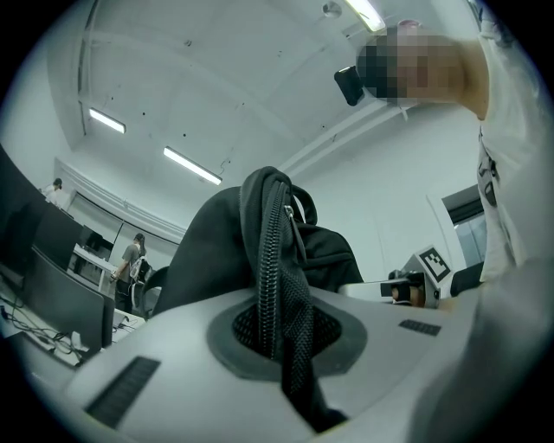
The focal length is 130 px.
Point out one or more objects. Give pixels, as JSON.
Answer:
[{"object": "backpack", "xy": [259, 242]}]

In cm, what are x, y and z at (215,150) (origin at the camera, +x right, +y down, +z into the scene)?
(-123.1, -136.7, 221.4)

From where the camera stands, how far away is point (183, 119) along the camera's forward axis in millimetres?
1650

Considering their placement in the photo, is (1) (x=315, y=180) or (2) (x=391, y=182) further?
(1) (x=315, y=180)

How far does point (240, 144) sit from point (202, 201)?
185.6 cm

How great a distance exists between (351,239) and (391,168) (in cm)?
87.0

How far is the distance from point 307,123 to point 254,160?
1211 mm

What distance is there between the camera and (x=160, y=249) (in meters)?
2.404

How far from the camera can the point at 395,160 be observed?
1.032 m

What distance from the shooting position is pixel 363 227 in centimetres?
112.8

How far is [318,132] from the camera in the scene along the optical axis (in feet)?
6.017

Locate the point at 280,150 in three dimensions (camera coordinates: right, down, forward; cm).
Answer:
(2.6, -126.6, 221.3)

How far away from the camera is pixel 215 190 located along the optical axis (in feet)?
10.272

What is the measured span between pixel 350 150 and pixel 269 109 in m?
1.320

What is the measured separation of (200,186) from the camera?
296.3cm

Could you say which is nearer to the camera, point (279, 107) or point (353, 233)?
point (353, 233)

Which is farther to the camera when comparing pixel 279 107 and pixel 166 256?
pixel 166 256

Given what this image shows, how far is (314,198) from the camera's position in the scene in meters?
1.801
